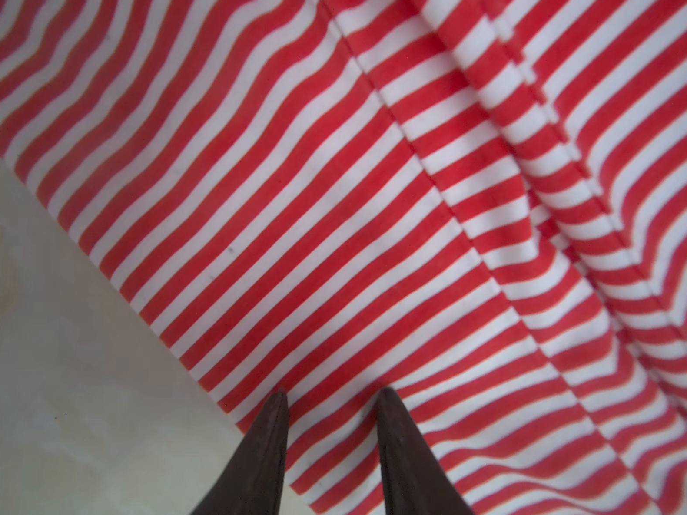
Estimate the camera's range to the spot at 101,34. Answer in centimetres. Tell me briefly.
About 7 cm from the camera.
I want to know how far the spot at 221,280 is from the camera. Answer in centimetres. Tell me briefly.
9 cm from the camera.
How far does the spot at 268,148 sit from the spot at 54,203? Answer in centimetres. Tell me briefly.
7 cm
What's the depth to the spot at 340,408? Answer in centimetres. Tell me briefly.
Approximately 10 cm.
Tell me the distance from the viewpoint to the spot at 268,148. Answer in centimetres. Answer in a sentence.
Its depth is about 8 cm.
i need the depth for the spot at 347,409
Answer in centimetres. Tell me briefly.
10 cm from the camera.
